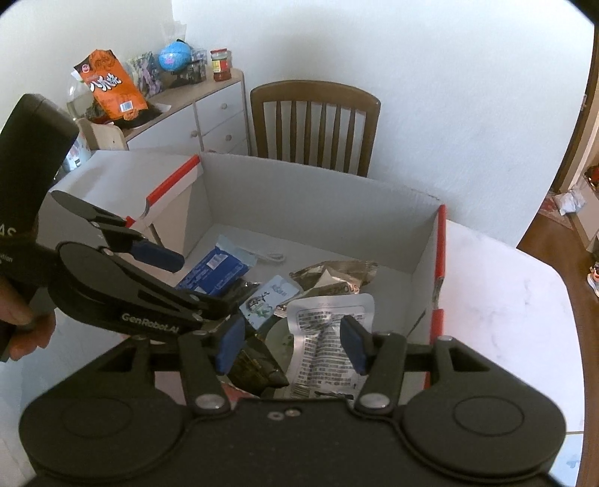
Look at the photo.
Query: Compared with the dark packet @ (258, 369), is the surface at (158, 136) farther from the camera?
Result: yep
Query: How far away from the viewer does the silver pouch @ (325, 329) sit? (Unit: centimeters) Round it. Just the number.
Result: 21
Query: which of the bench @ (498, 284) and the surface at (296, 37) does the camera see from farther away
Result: surface at (296, 37)
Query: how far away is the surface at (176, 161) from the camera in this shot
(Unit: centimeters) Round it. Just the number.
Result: 51
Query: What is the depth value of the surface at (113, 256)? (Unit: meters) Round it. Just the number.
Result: 0.14
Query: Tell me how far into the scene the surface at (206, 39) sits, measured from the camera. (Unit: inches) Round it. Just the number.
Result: 34
